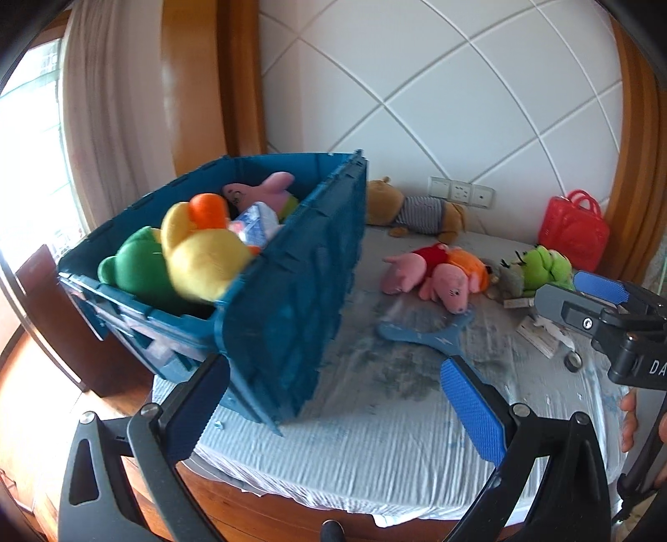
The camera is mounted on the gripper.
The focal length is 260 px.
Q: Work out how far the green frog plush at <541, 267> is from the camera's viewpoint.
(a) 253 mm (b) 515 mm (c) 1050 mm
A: (b) 515 mm
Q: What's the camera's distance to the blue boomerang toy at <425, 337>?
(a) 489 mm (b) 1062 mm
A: (a) 489 mm
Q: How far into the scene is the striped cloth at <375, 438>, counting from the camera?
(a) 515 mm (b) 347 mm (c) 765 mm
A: (b) 347 mm
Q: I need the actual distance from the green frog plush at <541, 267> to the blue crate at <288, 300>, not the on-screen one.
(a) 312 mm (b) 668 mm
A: (b) 668 mm
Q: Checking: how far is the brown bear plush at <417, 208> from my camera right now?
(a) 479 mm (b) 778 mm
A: (b) 778 mm
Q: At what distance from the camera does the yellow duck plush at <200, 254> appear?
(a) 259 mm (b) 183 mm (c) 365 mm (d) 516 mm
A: (b) 183 mm
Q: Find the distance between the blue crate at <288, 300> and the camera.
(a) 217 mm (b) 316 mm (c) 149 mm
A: (a) 217 mm
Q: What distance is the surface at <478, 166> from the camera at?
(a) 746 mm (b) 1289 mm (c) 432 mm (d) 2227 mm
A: (a) 746 mm
